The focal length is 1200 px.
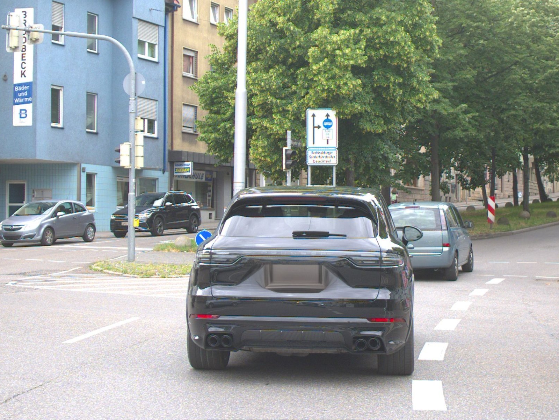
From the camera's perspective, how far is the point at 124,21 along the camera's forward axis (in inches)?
1992

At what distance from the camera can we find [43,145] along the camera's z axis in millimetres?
45801

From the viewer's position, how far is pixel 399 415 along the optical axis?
8.84 metres

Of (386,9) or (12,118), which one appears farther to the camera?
(12,118)

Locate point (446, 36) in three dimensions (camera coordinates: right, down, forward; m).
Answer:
(5.64, -5.82, 40.50)

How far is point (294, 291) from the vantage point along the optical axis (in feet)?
30.7

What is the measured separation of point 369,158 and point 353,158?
1089mm

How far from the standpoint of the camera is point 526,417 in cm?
866

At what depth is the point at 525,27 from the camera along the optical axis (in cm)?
3985

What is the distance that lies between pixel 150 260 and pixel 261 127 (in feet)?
20.9

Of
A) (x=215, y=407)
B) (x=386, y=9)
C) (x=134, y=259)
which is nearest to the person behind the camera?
(x=215, y=407)

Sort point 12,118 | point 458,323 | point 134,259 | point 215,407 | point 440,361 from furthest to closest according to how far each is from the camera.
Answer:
point 12,118, point 134,259, point 458,323, point 440,361, point 215,407

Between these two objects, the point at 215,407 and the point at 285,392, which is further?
the point at 285,392

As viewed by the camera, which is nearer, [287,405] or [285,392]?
[287,405]

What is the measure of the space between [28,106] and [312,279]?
38133mm

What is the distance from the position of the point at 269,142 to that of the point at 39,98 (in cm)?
1417

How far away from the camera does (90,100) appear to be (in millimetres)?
48437

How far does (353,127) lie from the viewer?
3597 cm

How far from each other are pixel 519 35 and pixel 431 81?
701 cm

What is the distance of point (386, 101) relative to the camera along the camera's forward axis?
115ft

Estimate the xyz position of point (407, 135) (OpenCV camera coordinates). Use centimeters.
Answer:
(390, -225, 3662)

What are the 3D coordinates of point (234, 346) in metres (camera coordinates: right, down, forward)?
(-0.38, 1.13, 10.01)

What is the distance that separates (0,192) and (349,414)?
4227cm
